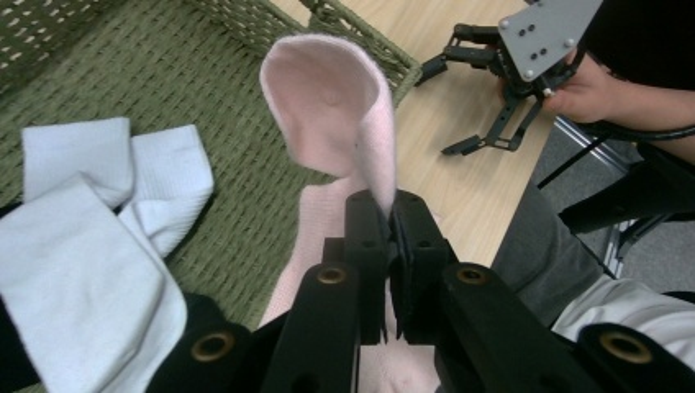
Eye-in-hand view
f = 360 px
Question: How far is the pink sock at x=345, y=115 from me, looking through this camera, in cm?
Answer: 13.9 cm

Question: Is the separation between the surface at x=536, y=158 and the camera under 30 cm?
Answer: No

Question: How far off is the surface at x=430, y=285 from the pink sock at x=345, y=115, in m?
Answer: 0.081 m

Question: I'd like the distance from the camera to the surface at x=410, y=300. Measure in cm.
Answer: 8.1 cm

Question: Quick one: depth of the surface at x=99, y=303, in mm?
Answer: 230 mm

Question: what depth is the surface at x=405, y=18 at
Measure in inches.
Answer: 15.8 in

